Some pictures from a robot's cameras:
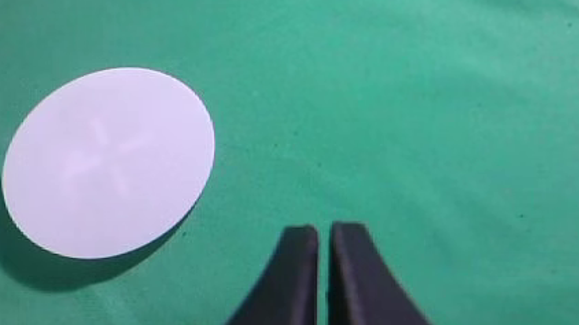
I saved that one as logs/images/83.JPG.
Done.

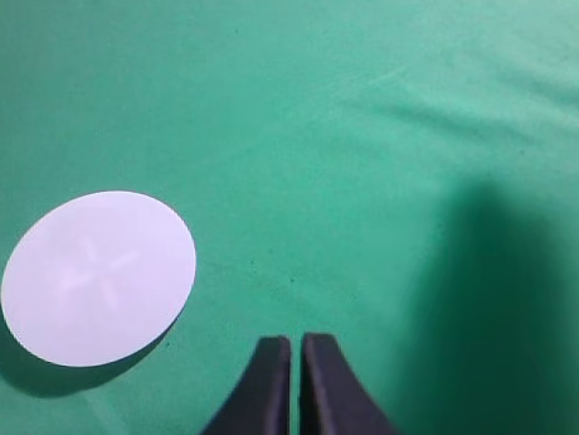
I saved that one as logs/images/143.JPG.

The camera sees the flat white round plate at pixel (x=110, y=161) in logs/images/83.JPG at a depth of 0.38 m.
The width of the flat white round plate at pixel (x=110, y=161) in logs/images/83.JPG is 0.12 m.
